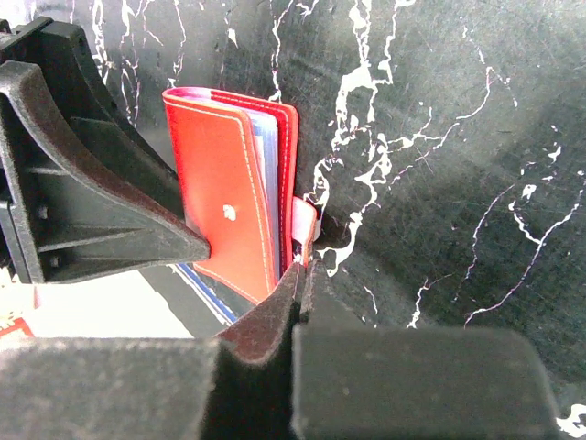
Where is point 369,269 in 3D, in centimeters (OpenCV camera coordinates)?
(3.4, 2.2, 17.2)

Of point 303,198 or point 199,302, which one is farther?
point 199,302

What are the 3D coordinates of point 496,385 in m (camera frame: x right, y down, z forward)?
(0.016, 0.013, 0.029)

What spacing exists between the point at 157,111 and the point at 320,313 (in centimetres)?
20.5

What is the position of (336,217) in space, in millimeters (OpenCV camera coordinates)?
(20, -1, 177)

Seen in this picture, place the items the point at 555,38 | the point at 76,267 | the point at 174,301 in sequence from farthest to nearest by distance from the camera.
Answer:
the point at 174,301 > the point at 76,267 > the point at 555,38

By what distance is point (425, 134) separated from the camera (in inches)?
5.37

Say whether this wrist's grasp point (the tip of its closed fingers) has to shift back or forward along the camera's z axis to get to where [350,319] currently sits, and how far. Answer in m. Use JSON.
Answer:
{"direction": "back", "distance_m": 0.060}

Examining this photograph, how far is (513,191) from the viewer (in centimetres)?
12.1

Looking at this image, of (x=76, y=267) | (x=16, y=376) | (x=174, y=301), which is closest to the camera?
(x=16, y=376)

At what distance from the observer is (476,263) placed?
137 mm

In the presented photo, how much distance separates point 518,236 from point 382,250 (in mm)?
55

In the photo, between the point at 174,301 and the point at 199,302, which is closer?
the point at 199,302

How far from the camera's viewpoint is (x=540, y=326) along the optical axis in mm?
127

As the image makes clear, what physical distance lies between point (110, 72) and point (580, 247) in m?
0.290

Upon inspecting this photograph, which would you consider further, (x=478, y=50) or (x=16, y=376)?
(x=478, y=50)

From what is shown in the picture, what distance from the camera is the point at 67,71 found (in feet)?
0.634

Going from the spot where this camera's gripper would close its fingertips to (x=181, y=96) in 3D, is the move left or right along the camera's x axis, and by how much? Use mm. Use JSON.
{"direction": "left", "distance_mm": 56}

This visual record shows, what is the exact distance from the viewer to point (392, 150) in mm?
148

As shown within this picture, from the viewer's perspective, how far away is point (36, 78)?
0.152m

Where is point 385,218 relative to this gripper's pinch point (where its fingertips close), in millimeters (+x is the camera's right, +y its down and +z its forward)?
(33, -20, 9)

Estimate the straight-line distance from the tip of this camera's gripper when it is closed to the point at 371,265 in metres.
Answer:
0.037

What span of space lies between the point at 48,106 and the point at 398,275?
15.3 cm

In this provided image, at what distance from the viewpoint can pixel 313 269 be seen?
0.432 feet

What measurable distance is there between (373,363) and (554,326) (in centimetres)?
12.5

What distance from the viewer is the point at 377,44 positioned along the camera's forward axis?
139mm

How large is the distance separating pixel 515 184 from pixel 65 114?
0.205 metres
